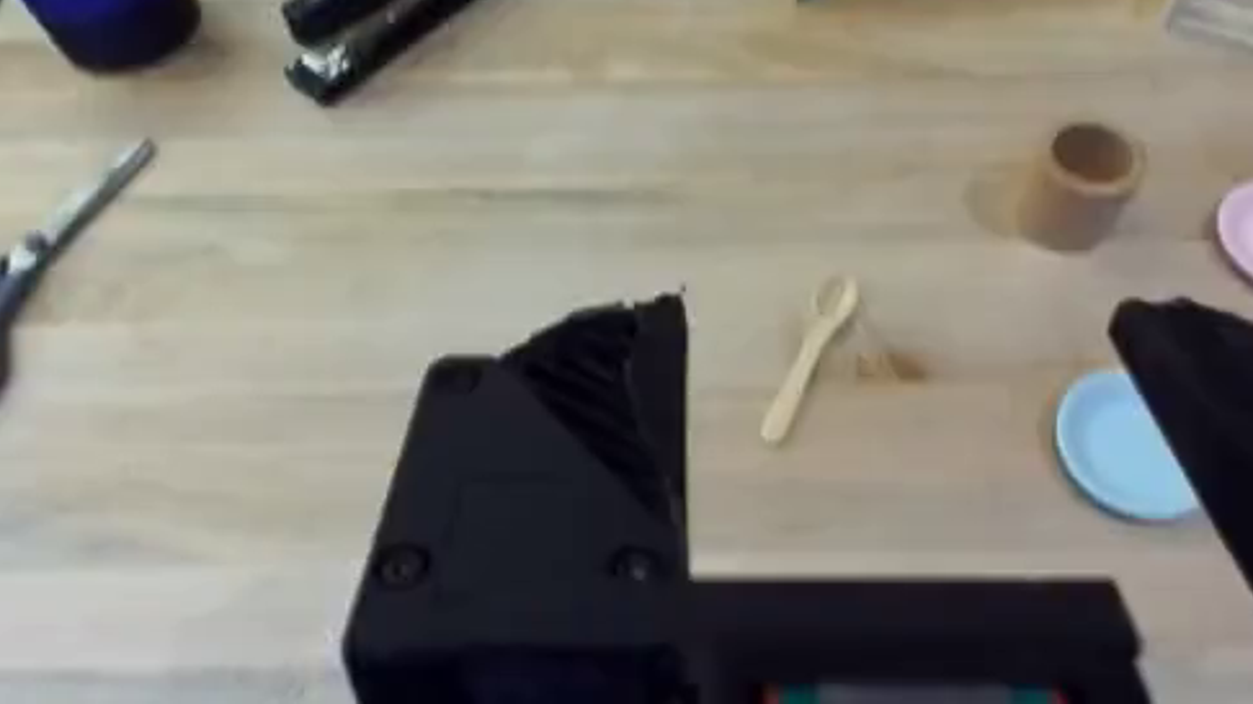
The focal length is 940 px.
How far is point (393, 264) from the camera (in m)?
0.547
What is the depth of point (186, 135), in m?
0.606
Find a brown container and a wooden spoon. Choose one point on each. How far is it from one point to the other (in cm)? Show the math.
Brown container: at (1089, 166), depth ≈ 53.7 cm
Wooden spoon: at (836, 295), depth ≈ 53.2 cm
Gap in the image plane ≈ 16.3 cm
Depth gap = 53.7 - 53.2 = 0.5 cm
Distance = sqrt(gap in the image plane^2 + depth gap^2) = sqrt(16.3^2 + 0.5^2) = 16.3 cm
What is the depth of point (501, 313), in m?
0.529
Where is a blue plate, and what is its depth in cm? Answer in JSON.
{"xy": [1117, 457], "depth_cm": 47.3}
